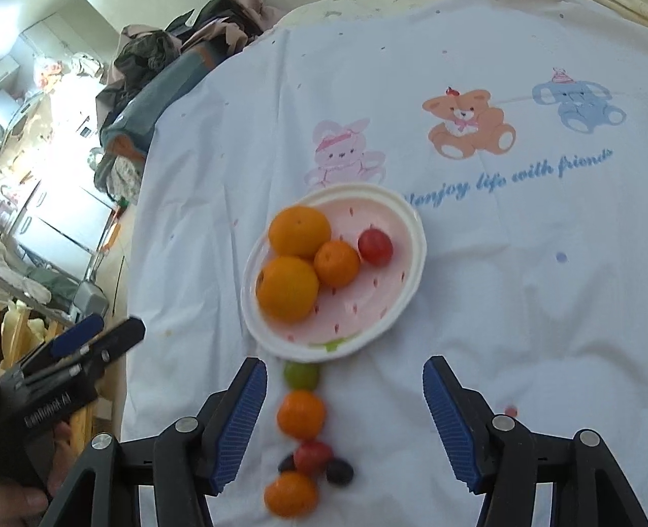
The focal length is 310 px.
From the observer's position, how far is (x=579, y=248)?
0.659 ft

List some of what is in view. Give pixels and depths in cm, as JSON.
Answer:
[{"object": "printed pink rabbit", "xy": [341, 151], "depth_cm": 40.2}, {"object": "red tomato", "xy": [375, 247], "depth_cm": 28.8}, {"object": "plate", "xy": [410, 270], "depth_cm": 26.2}, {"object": "smaller tangerine", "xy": [336, 263], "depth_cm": 29.0}, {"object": "orange tangerine", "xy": [301, 414], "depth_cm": 22.7}]

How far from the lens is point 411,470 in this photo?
0.18 m

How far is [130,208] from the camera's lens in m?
2.22

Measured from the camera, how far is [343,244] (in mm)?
296

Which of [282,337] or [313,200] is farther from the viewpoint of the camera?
[313,200]

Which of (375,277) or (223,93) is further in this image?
(223,93)

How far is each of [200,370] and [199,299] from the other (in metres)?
0.09

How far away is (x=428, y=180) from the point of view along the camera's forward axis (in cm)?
31.1

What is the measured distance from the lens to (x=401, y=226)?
11.60 inches

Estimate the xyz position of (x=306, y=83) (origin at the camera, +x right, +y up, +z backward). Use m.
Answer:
(-0.037, 0.335, -0.514)

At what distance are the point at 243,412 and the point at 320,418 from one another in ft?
0.52

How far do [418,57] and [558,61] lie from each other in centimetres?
23.6

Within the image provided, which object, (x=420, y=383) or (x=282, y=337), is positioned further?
(x=282, y=337)

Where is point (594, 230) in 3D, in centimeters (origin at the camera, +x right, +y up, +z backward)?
(23.6, 3.4, -19.8)

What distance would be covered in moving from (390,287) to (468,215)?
0.10 metres

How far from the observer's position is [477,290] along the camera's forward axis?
0.770 feet

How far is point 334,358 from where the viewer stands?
0.24 metres
